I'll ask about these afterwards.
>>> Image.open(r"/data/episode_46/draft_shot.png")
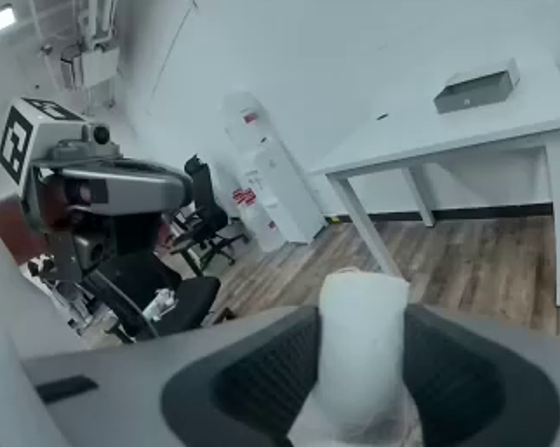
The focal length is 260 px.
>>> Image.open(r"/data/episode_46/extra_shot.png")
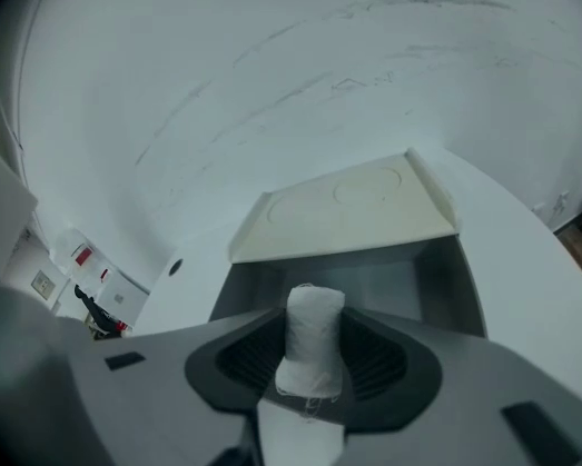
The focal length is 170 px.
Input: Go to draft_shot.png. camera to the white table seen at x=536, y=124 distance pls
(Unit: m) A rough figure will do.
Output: 0.3
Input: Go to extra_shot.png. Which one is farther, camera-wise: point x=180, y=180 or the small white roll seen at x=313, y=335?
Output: point x=180, y=180
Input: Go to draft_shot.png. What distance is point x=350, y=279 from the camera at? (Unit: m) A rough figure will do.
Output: 0.1
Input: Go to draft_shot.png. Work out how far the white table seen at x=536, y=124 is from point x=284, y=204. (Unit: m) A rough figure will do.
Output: 1.6
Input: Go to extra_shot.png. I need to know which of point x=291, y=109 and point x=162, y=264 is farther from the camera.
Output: point x=162, y=264
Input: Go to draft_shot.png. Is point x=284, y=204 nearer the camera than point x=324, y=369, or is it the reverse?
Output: point x=324, y=369
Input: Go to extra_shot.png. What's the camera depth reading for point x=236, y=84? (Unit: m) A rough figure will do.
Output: 0.2
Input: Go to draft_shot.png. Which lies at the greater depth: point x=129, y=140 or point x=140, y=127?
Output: point x=129, y=140
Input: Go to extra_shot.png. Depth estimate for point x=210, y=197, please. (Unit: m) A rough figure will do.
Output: 0.4
